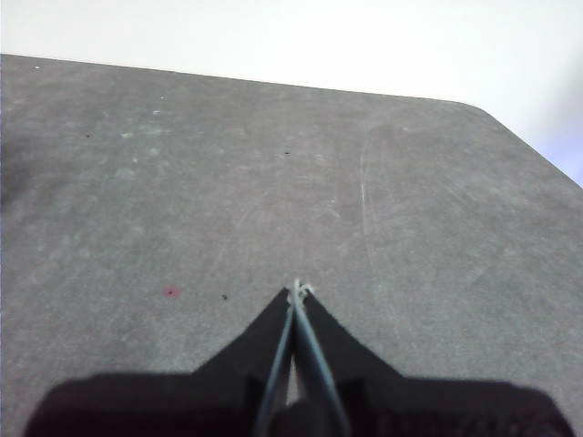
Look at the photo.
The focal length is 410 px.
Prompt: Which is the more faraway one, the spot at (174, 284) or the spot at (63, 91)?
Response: spot at (63, 91)

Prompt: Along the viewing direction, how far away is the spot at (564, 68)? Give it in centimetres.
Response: 72.9

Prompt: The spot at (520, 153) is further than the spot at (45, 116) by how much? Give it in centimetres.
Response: 10.6

